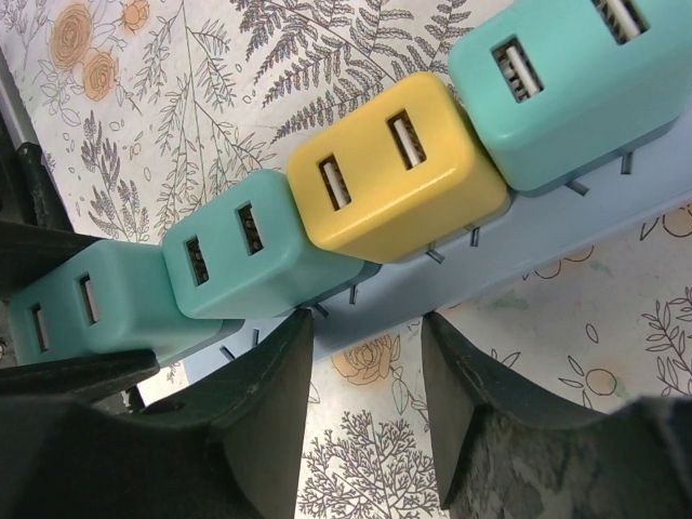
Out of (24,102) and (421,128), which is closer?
(421,128)

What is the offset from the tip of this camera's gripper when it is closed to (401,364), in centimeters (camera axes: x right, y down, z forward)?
(1.3, 1.8, 1.8)

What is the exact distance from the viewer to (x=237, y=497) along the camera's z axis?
0.209 ft

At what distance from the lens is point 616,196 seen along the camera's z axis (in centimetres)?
11.3

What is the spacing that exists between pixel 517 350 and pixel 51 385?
0.127 meters

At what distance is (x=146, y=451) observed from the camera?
45 mm

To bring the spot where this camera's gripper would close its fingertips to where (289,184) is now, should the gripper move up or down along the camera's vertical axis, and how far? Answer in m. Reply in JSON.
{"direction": "up", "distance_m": 0.037}

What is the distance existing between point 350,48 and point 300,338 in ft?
0.412

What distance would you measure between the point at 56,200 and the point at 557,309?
0.271 metres

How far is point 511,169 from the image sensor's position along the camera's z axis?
94 mm

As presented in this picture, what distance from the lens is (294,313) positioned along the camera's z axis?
0.464 ft

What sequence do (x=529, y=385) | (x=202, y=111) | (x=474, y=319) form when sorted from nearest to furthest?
(x=529, y=385), (x=474, y=319), (x=202, y=111)

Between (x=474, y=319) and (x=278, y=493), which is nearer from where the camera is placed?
(x=278, y=493)

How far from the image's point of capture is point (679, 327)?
0.416 ft

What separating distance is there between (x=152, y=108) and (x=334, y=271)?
0.562 feet

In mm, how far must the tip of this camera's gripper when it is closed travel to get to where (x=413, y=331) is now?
24

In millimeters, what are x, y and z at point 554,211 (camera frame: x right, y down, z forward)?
(54, -13, 119)

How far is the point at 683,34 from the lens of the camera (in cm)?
7.1

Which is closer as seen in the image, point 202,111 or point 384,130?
point 384,130

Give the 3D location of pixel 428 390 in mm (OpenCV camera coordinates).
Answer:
(22, 35, 125)

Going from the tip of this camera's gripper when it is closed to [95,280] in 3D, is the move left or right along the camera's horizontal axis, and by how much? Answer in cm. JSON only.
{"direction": "left", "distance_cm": 6.6}

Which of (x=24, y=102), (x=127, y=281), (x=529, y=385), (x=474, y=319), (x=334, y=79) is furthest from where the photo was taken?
(x=24, y=102)

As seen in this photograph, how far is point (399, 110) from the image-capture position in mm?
94

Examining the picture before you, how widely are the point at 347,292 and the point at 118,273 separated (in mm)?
64

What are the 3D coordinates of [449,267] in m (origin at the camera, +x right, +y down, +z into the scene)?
(0.030, 0.002, 0.132)

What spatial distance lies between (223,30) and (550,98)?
18.6 centimetres

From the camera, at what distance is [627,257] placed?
0.134 metres
